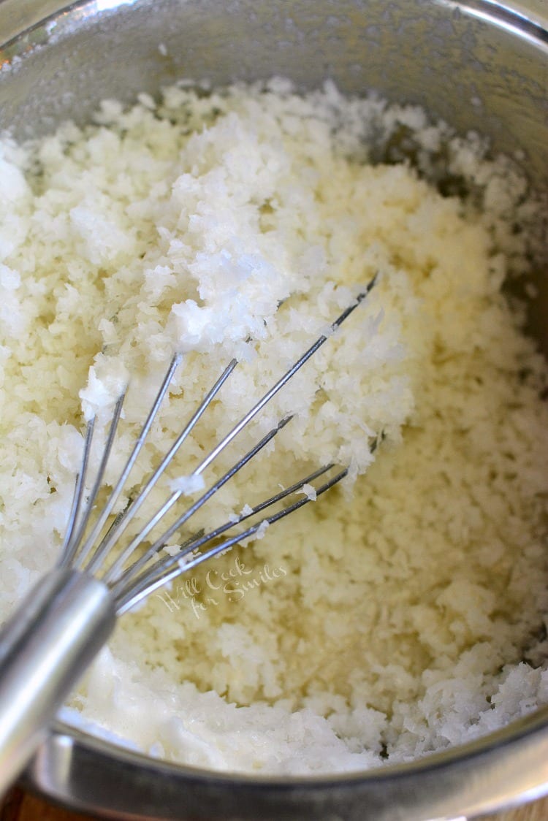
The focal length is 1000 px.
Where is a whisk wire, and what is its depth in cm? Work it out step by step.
Position in the image: (126, 516)
Edges: (87, 570), (375, 279)
Apparent size = √((375 − 87)² + (570 − 279)²) = 409 px
True size ≈ 12.5 cm
Distance = focal length × true size ÷ apparent size = 1000 × 12.5 ÷ 409 = 30.6 cm
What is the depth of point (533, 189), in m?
0.406
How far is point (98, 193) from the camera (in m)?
0.392
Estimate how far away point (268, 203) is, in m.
0.404
